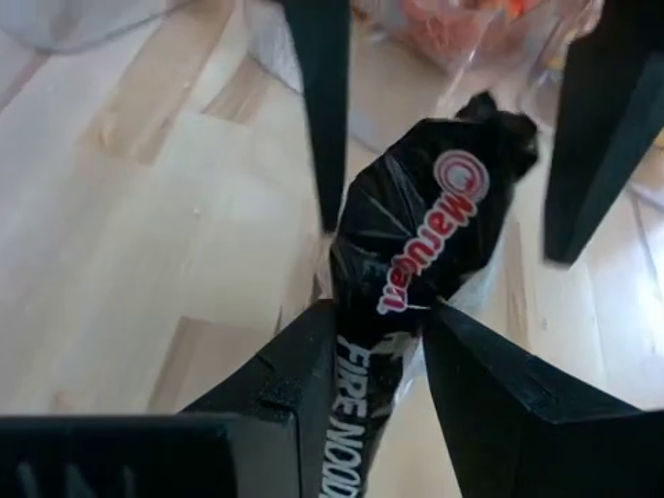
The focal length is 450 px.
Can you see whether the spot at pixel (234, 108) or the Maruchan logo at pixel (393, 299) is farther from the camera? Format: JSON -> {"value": "spot at pixel (234, 108)"}
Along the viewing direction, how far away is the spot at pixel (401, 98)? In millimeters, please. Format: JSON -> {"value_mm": 321}
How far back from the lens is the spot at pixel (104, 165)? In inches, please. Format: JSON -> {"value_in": 9.7}
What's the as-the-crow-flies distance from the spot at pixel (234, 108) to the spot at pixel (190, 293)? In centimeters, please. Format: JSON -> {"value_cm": 13.0}
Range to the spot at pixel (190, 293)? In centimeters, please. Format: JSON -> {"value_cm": 21.7}
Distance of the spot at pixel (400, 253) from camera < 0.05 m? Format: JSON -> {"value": false}
